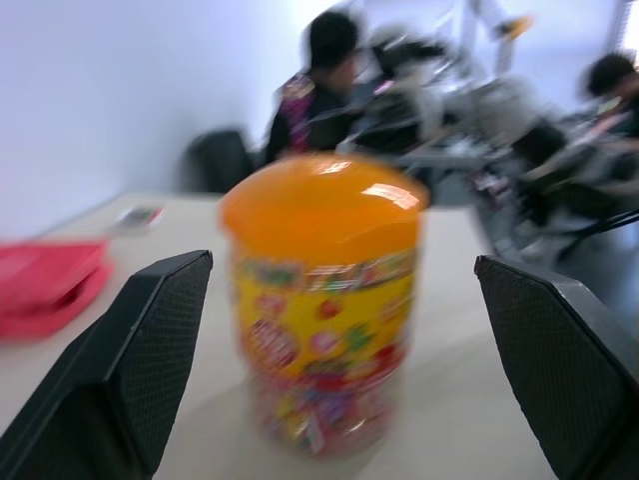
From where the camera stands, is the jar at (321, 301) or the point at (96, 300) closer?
The jar at (321, 301) is the nearer one.

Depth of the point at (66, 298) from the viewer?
Close to 18.1 in.

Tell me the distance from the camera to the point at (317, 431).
The depth is 10.9 in.

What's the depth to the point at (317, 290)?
Estimated at 8.7 in.

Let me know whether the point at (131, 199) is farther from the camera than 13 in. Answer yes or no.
yes

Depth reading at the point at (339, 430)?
Looks like 10.8 in.

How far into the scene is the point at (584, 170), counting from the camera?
Approximately 14.4 in.

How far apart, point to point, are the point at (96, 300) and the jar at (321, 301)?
Around 15.4 in, point to point.

